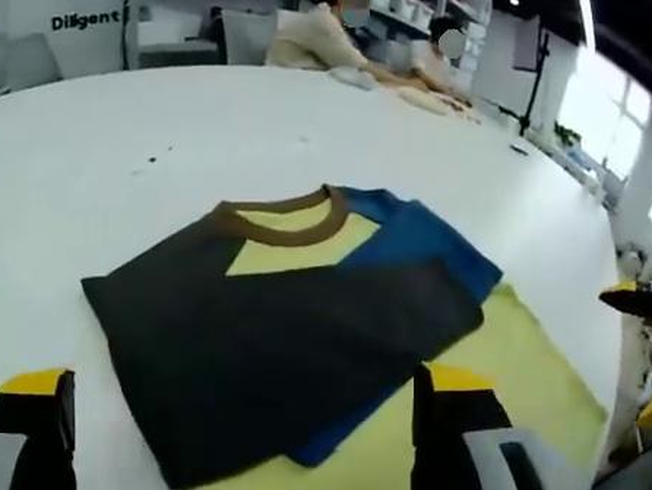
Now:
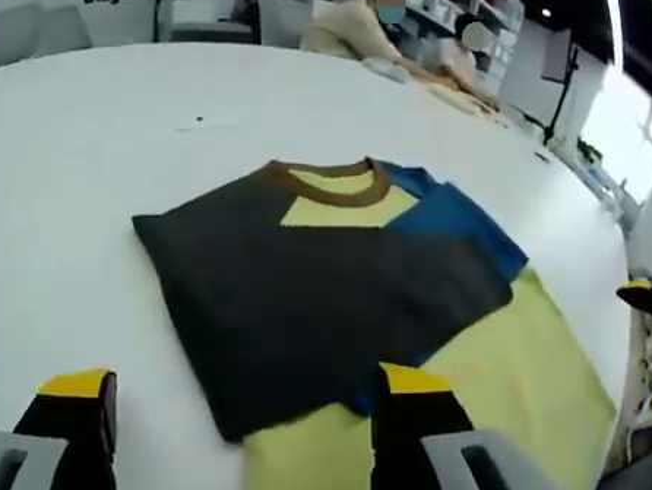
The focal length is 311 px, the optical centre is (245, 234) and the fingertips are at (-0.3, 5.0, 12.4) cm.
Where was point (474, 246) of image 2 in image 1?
[440, 270]
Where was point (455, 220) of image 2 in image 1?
[420, 243]
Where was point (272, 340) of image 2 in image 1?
[216, 396]
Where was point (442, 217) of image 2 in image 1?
[405, 242]
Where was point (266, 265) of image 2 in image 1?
[212, 320]
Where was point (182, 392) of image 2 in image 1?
[130, 447]
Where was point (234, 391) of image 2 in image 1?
[181, 442]
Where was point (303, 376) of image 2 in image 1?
[247, 431]
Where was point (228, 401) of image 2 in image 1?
[175, 452]
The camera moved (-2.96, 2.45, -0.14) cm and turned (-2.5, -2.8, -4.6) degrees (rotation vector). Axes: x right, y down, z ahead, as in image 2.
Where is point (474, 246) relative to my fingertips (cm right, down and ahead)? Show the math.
Same point in image 1: (440, 270)
Lens distortion: too large to triangulate
Estimated depth ≈ 23.9 cm
Right of the camera ≈ 22.0 cm
Down from the camera ≈ 1.2 cm
Offset = (right, down, depth) - fingertips = (22.0, 1.2, 23.9) - (-0.3, 5.0, 12.4) = (22.3, -3.8, 11.5) cm
Would the fingertips close on that exact spot? no
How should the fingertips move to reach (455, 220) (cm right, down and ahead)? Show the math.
Same point in image 1: (420, 243)
Lens distortion: too large to triangulate
Estimated depth ≈ 26.3 cm
Right of the camera ≈ 21.3 cm
Down from the camera ≈ -1.4 cm
Offset = (right, down, depth) - fingertips = (21.3, -1.4, 26.3) - (-0.3, 5.0, 12.4) = (21.6, -6.4, 13.9) cm
Would the fingertips close on that exact spot? no
